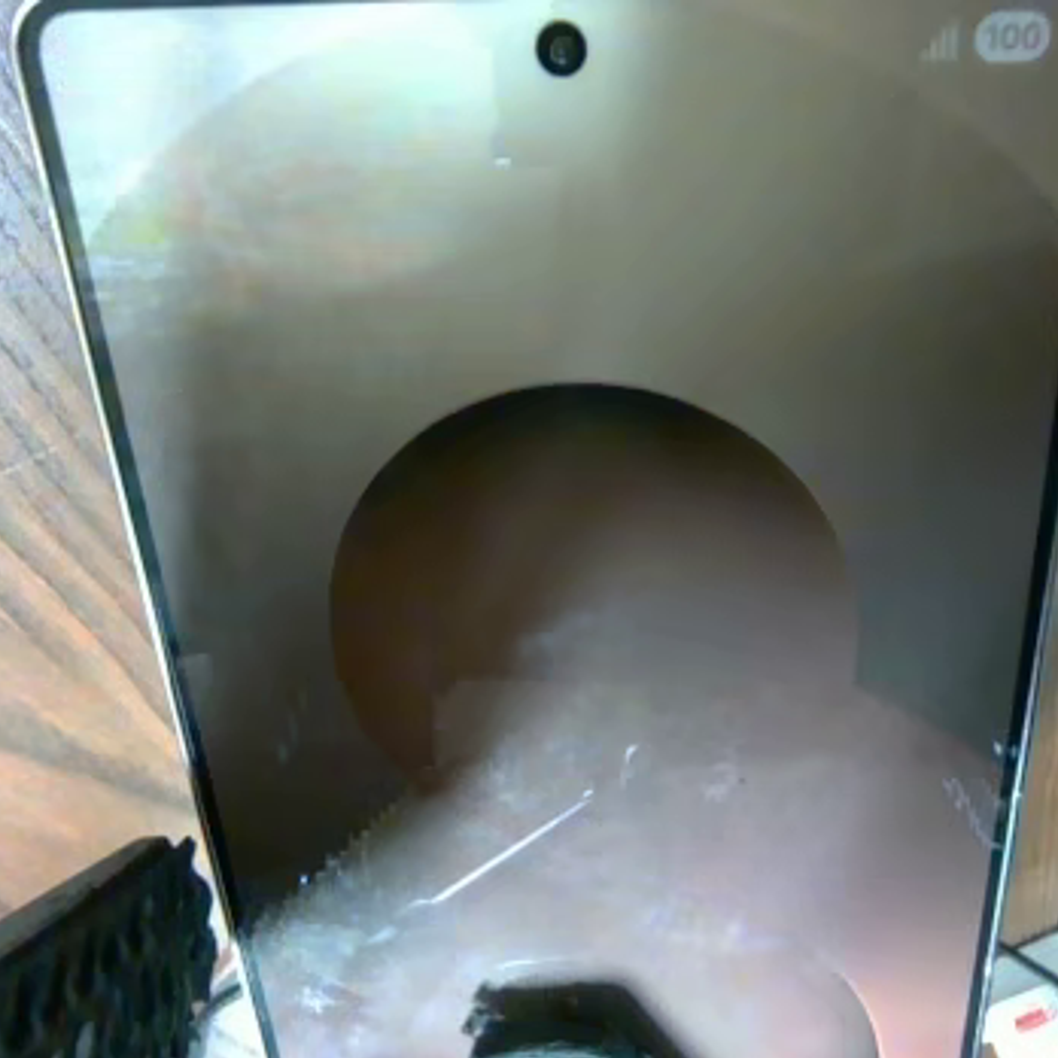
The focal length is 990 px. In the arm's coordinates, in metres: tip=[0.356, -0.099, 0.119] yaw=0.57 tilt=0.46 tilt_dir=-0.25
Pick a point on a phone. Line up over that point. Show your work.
Phone: pixel (579, 287)
Going straight down, the gripper lands at: (432, 256)
Offset right in the image ≈ 0.000 m
Offset up in the image ≈ 0.057 m (as if seen from straight overhead; perspective puts the point's pixel below the landing spot)
Image right, in the arm's axes = (cos(yaw), sin(yaw)) = (cos(0.57), sin(0.57)) = (0.842, 0.540)
Image up, in the arm's axes = (-sin(yaw), cos(yaw)) = (-0.540, 0.842)
Move = offset right * image right + offset up * image up = 0.000 * (0.842, 0.540) + 0.057 * (-0.540, 0.842) = (-0.031, 0.048) m
Goal = tip + move = (0.356, -0.099) + (-0.031, 0.048) = (0.325, -0.051) m
Length of the move = sqrt((-0.031)^2 + 0.048^2) = 0.057 m
Lined up to begin with (within 0.02 m)? 0.057 >= 0.02, so no
